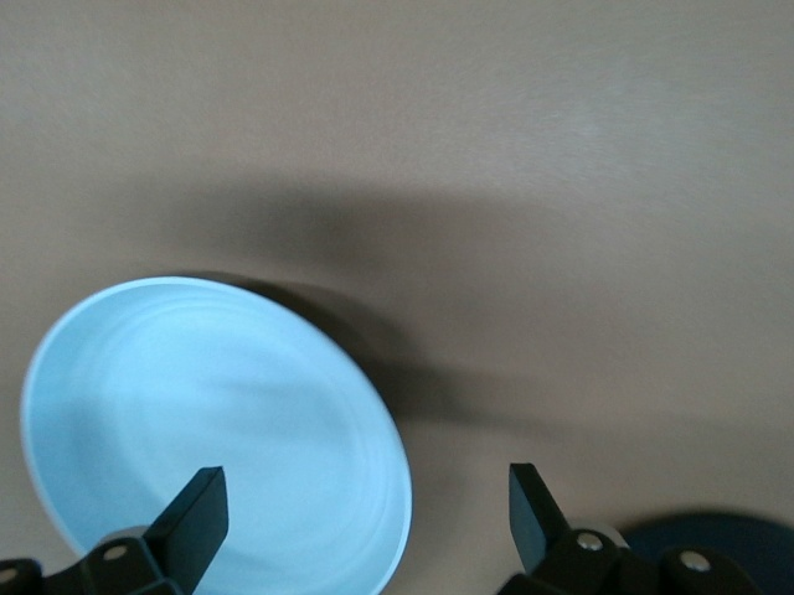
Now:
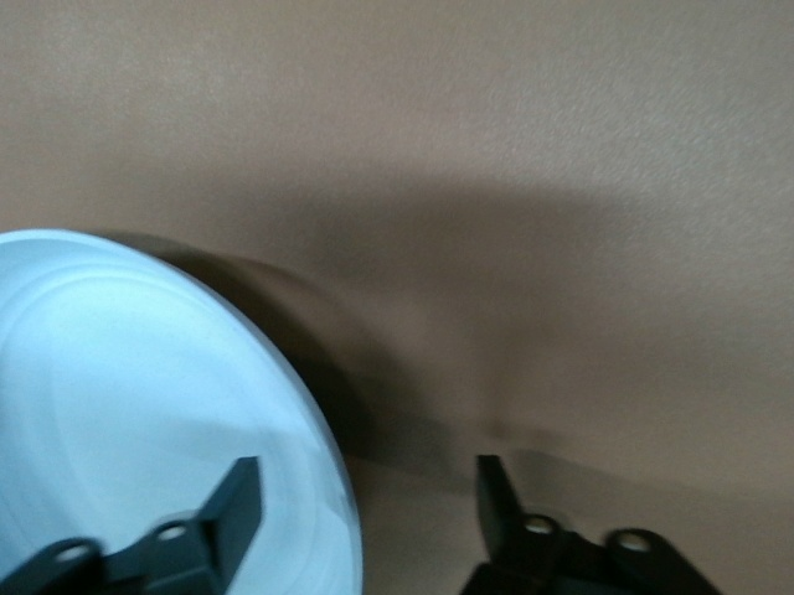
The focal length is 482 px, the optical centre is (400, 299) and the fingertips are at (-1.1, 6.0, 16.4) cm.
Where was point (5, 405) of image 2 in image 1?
[103, 430]
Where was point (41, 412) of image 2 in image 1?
[134, 430]
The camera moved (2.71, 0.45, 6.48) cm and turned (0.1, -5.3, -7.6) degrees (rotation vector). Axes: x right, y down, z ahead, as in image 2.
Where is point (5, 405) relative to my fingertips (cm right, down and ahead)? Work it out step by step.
Same point in image 1: (103, 430)
Lens distortion: small
With the camera's turn undone = (103, 430) rotated by (-0.1, 5.3, 7.6) degrees = (147, 389)
Shift in x = 147 − 5 = 142 px
Pixels from centre = 147 − 400 = -253 px
Depth = (focal length × move right − pixels from centre × move ahead) / shift = (482 × 2.71 − (-253) × 6.48) / 142 = (1306.22 − (-1639.44)) / 142 = 2945.66 / 142 = 20.7 cm
Right of the camera ≈ -17.2 cm
Down from the camera ≈ 4.7 cm
Offset = (right, down, depth) − fingertips = (-17.2, 4.7, 20.7) − (-1.1, 6.0, 16.4) = (-16.1, -1.3, 4.3) cm
Between the fingers? no
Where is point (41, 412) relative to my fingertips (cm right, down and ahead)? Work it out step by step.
Same point in image 1: (134, 430)
Lens distortion: small
With the camera's turn undone = (134, 430) rotated by (-0.1, 5.3, 7.6) degrees = (175, 393)
Shift in x = 175 − 41 = 134 px
Pixels from centre = 175 − 400 = -225 px
Depth = (focal length × move right − pixels from centre × move ahead) / shift = (482 × 2.71 − (-225) × 6.48) / 134 = (1306.22 − (-1458)) / 134 = 2764.22 / 134 = 20.6 cm
Right of the camera ≈ -15.5 cm
Down from the camera ≈ 4.9 cm
Offset = (right, down, depth) − fingertips = (-15.5, 4.9, 20.6) − (-1.1, 6.0, 16.4) = (-14.4, -1.1, 4.2) cm
Between the fingers? no
